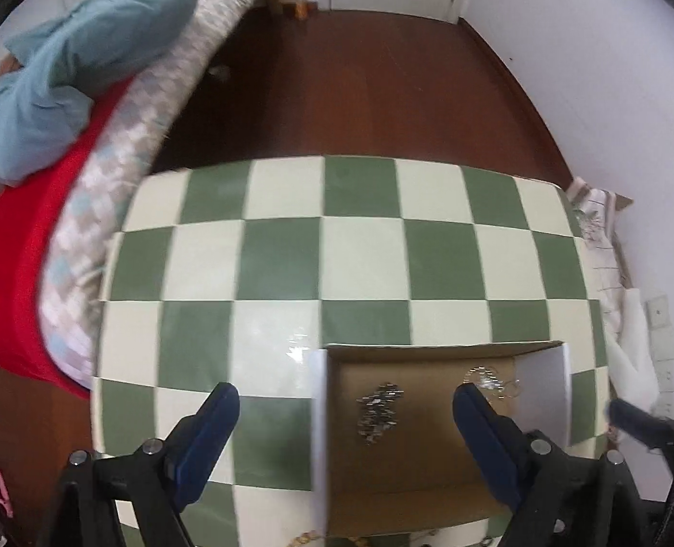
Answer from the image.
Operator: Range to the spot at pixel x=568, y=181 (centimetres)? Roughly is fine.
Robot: approx. 81 cm
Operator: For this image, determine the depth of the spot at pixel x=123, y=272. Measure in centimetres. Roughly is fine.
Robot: approx. 25 cm
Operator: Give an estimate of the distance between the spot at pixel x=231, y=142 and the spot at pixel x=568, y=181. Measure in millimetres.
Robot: approx. 1221 mm
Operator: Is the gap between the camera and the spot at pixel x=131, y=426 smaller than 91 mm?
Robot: no
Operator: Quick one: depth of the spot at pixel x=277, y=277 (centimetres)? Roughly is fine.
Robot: approx. 25 cm
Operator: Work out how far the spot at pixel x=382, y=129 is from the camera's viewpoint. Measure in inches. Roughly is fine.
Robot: approx. 36 in
